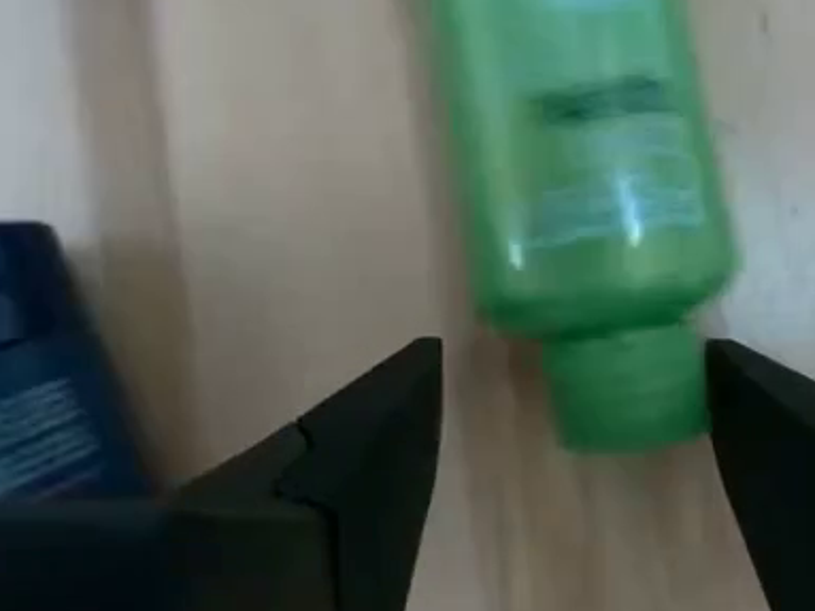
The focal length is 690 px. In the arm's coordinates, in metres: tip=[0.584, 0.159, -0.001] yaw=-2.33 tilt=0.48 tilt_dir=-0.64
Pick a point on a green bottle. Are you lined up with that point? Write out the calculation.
Green bottle: at (596, 222)
Going straight down, the gripper lands at: (575, 366)
Offset right in the picture ≈ 0.003 m
Offset up in the picture ≈ 0.019 m
Picture right, in the arm's axes = (cos(yaw), sin(yaw)) = (cos(-2.33), sin(-2.33)) = (-0.688, -0.725)
Picture up, in the arm's axes = (-sin(yaw), cos(yaw)) = (0.725, -0.688)
Move = offset right × picture right + offset up × picture up = 0.003 × (-0.688, -0.725) + 0.019 × (0.725, -0.688) = (0.012, -0.015) m
Goal = tip + move = (0.584, 0.159) + (0.012, -0.015) = (0.596, 0.144) m
Length of the move = √(0.012² + (-0.015)²) = 0.019 m
Lined up (within 0.02 m)? 0.019 < 0.02, so yes
